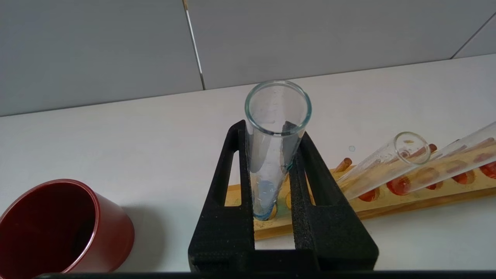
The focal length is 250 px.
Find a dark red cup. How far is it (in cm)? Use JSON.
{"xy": [68, 229], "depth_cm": 26.1}
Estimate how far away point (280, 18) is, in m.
0.29
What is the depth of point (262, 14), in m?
0.28
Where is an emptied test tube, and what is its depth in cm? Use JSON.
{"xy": [403, 153], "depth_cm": 13.1}
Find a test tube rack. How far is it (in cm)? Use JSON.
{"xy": [379, 202], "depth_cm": 21.2}
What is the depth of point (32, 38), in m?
0.27
